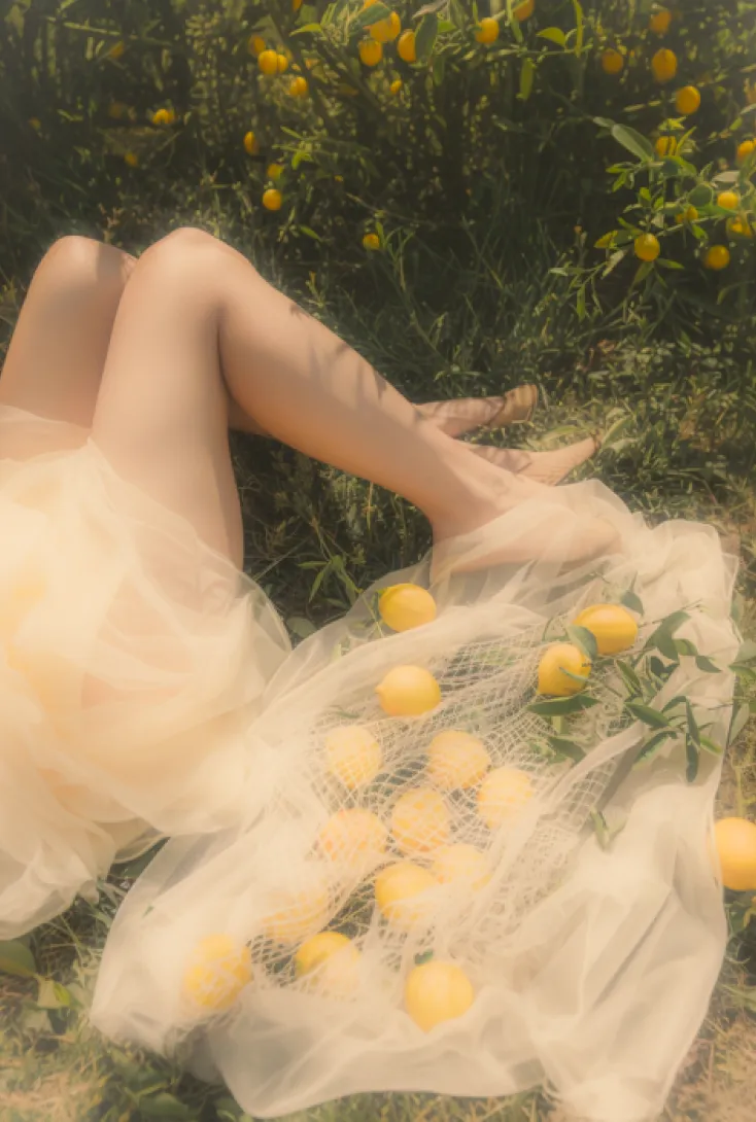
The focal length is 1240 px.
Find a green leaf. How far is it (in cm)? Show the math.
Position in the image: (561, 706)
Edges: (529, 709), (596, 701)
Size in the image = √((596 - 529)² + (709 - 701)²) = 67 px
Real size ≈ 7.0 cm
Depth = focal length · real size / size in the image = 1240 · 7.0 / 67 = 129.6 cm
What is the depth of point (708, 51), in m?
1.541
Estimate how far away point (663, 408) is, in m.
1.702
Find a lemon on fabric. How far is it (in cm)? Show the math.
Position in the image: (217, 973)
Edges: (199, 1009), (234, 938)
Size in the image = √((234 - 199)² + (1009 - 938)²) = 79 px
Real size ≈ 7.5 cm
Depth = focal length · real size / size in the image = 1240 · 7.5 / 79 = 117.7 cm
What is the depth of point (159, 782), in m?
1.262
